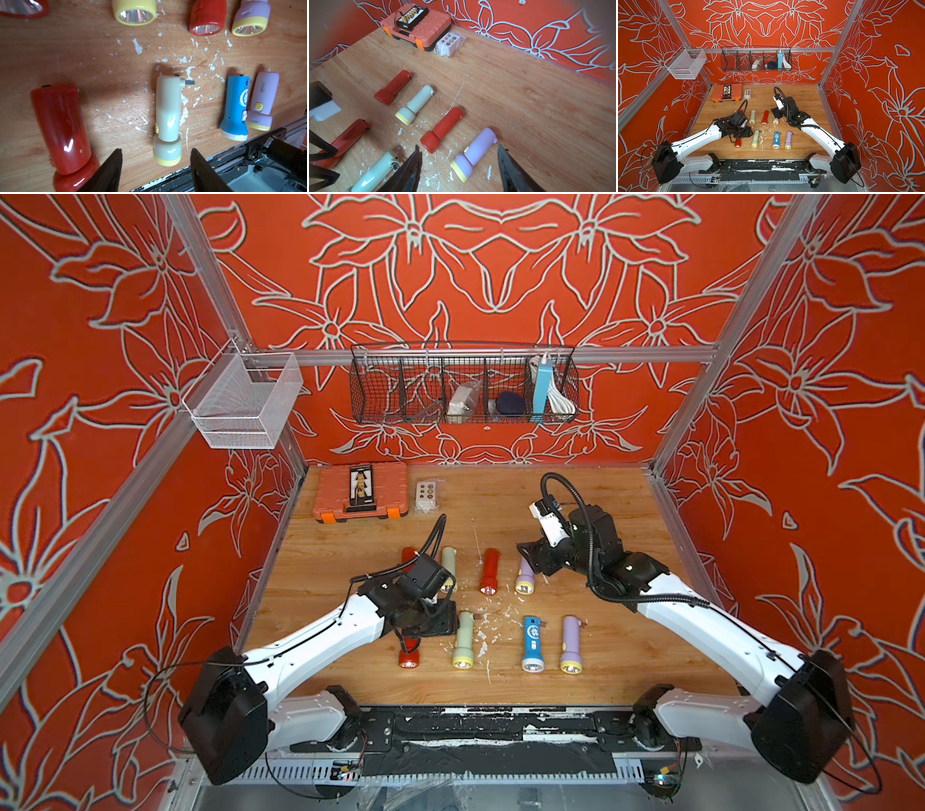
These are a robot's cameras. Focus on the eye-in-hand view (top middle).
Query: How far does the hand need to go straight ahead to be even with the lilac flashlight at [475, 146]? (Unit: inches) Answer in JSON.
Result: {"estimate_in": 4.4}
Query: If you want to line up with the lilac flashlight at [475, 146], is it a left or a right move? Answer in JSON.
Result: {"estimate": "right"}
